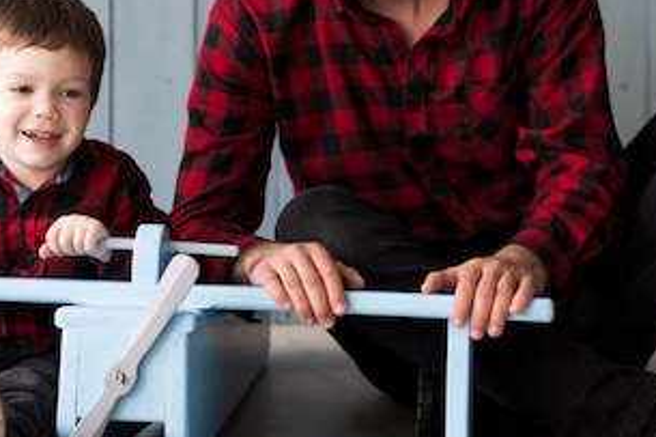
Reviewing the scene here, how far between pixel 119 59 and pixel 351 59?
31.2 inches

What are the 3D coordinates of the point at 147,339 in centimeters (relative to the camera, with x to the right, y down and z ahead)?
(-17, 12, 159)

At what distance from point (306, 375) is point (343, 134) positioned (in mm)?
518

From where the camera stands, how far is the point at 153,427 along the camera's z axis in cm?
198

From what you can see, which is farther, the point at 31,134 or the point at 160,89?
the point at 160,89

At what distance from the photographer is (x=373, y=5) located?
73.6 inches

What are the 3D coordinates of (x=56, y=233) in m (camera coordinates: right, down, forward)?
(-0.27, 0.02, 1.66)

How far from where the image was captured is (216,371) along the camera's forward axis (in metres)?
1.78

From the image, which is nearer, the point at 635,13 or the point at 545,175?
the point at 545,175

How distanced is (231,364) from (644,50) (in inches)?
42.1

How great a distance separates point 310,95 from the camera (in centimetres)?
189

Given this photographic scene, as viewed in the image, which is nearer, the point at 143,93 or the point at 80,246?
the point at 80,246

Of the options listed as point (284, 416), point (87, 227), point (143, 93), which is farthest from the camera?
point (143, 93)

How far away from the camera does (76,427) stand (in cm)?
159

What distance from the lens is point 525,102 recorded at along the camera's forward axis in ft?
6.25

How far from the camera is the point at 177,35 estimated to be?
259cm

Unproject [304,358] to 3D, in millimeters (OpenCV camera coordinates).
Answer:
(-35, 206, 2454)

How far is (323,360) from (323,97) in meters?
0.65

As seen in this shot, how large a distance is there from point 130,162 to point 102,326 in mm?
322

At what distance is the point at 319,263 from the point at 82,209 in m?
0.32

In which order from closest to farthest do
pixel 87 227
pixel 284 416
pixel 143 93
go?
pixel 87 227
pixel 284 416
pixel 143 93

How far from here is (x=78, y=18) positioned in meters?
1.79

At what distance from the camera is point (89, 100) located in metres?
1.81
